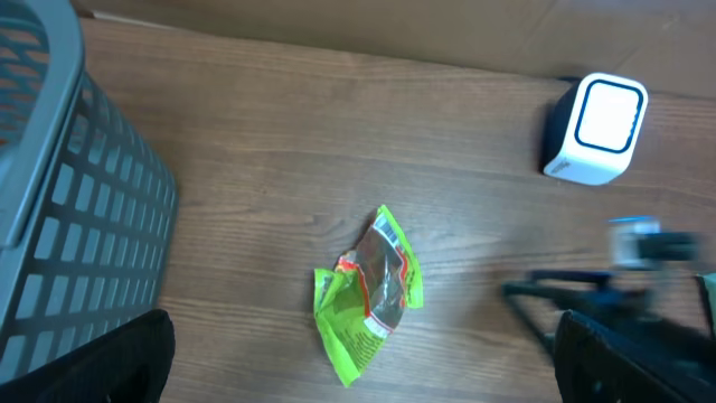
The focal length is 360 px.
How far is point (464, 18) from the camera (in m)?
0.467
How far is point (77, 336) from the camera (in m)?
0.284
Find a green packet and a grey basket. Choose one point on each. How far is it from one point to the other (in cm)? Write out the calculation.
Green packet: at (369, 289), depth: about 40.4 cm
Grey basket: at (87, 189), depth: about 27.5 cm
Difference in the image plane: about 24.3 cm
Depth difference = 40.4 - 27.5 = 12.9 cm
Total distance = sqrt(difference in the image plane^2 + depth difference^2) = sqrt(24.3^2 + 12.9^2) = 27.5 cm
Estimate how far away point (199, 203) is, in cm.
47.9
